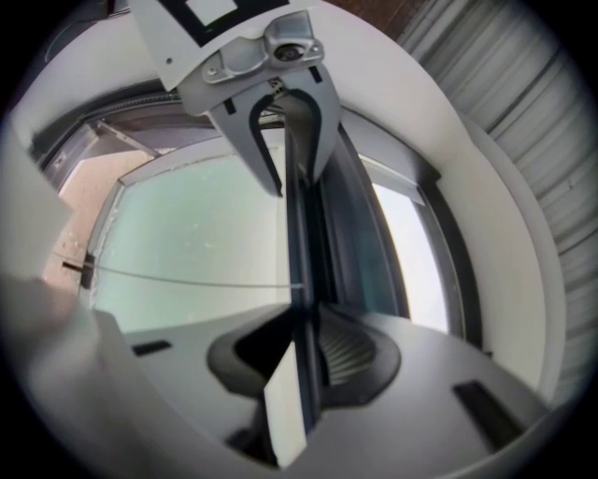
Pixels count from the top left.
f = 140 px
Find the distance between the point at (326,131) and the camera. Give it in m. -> Roughly 0.107 meters.
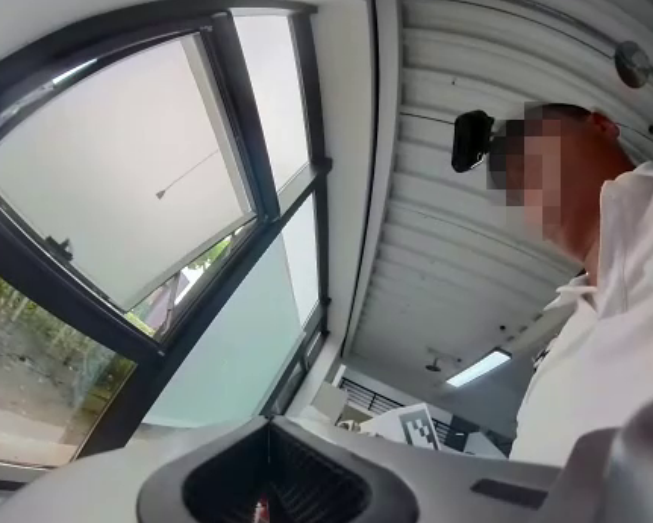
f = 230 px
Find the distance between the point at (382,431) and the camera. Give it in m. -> Roughly 0.183 meters.
